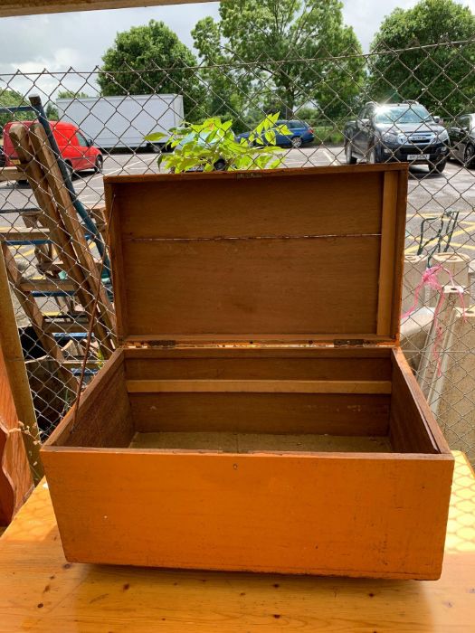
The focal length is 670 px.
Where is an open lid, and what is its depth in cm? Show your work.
Position in the image: (259, 253)
Endpoints: (112, 259), (403, 250)
Size in the image = √((403 − 112)² + (259 − 250)²) = 291 px
Actual size ≈ 76.1 cm
Depth = focal length × actual size / size in the image = 670 × 76.1 / 291 = 175.2 cm
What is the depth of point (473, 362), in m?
2.301
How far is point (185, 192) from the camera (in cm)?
173.7
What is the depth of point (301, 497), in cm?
132.7
